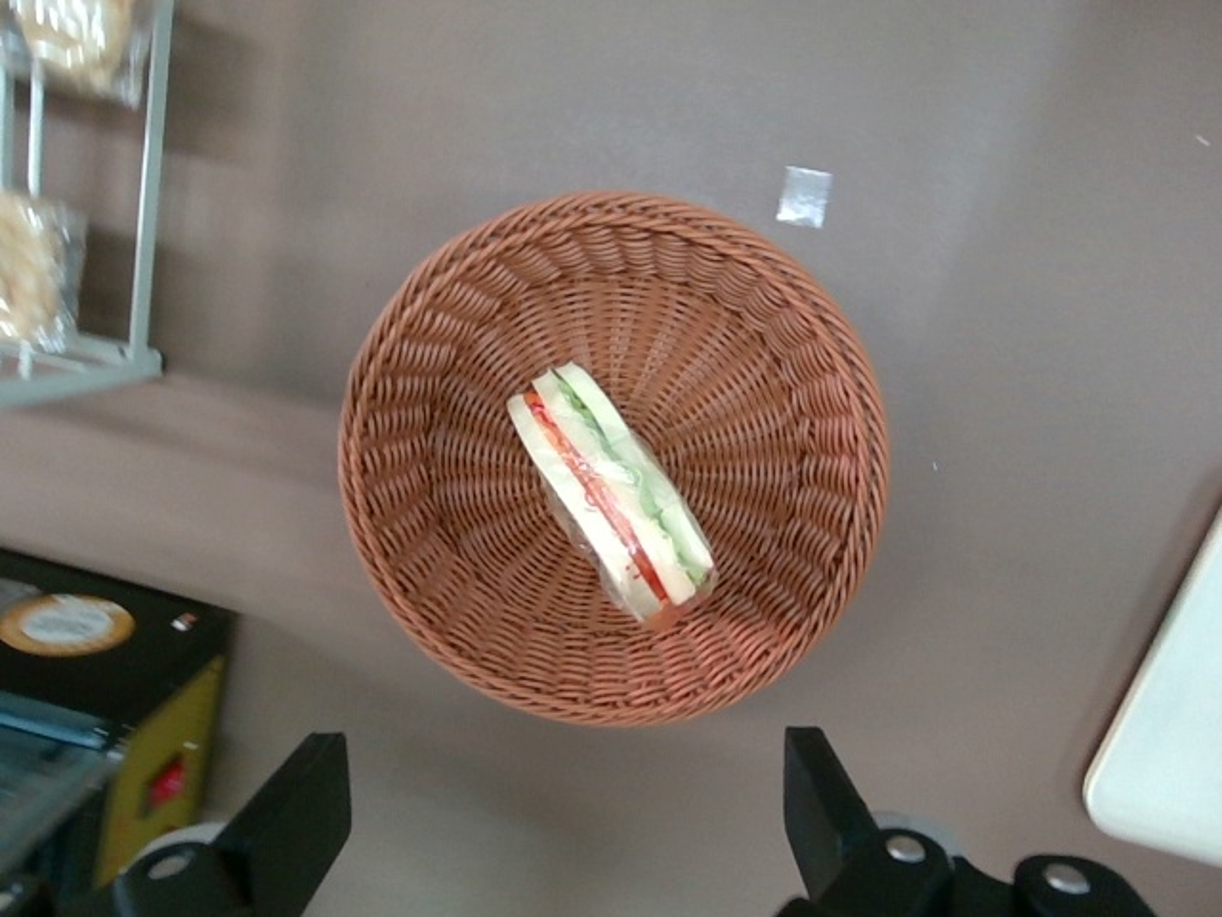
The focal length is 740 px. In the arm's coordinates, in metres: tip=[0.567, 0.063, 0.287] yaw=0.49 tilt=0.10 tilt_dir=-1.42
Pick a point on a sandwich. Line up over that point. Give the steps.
Sandwich: pixel (608, 493)
Going straight down, the gripper lands at: (603, 464)
Error right in the picture ≈ 0.003 m
Error up in the picture ≈ -0.012 m
Picture right, in the arm's axes = (cos(yaw), sin(yaw)) = (cos(0.49), sin(0.49)) = (0.882, 0.471)
Picture up, in the arm's axes = (-sin(yaw), cos(yaw)) = (-0.471, 0.882)
Move = error right × picture right + error up × picture up = 0.003 × (0.882, 0.471) + (-0.012) × (-0.471, 0.882) = (0.008, -0.009) m
Goal = tip + move = (0.567, 0.063) + (0.008, -0.009) = (0.575, 0.054) m
Distance to move = √(0.008² + (-0.009)²) = 0.012 m
Lined up already (within 0.02 m)? 0.012 < 0.02, so yes
